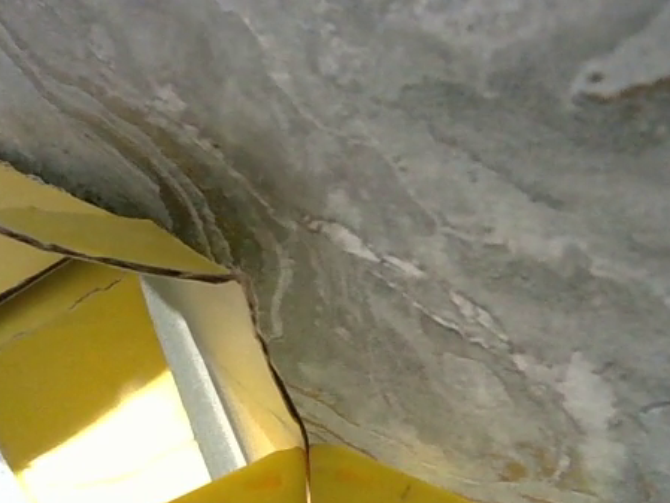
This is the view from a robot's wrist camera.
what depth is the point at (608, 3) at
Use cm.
4.3 centimeters

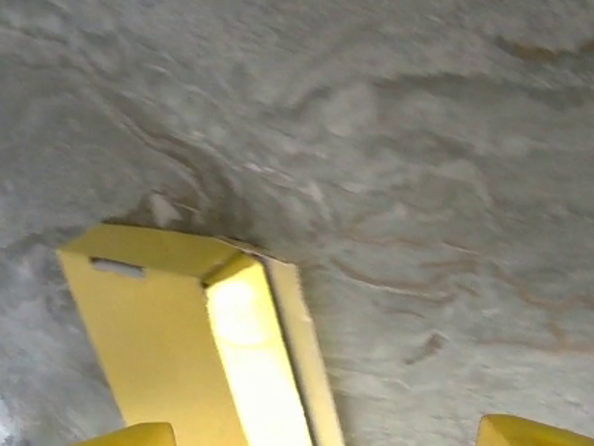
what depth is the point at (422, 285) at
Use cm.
19.8 centimeters

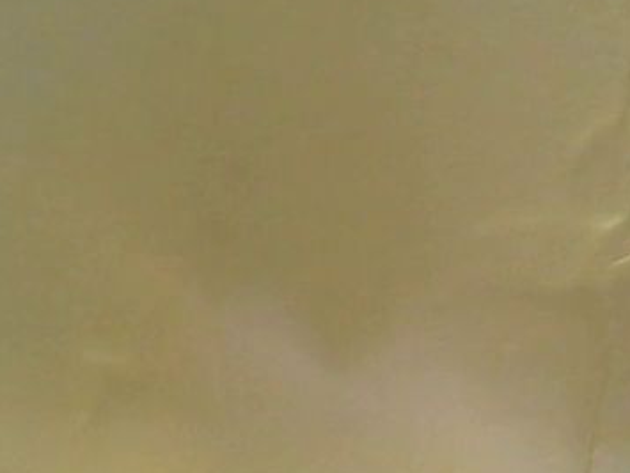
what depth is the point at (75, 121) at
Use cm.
12.1 centimeters

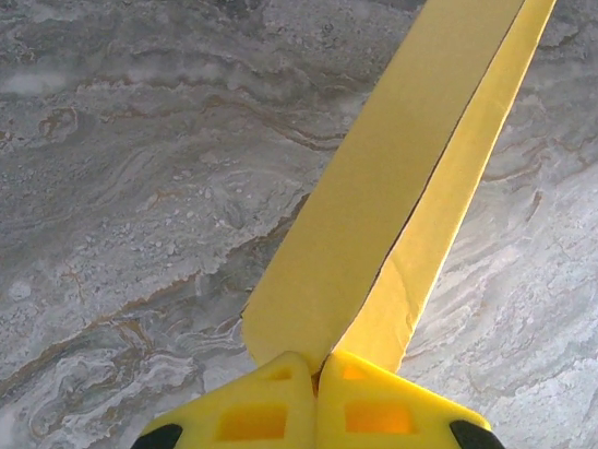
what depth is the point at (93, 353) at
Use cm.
24.3 centimeters

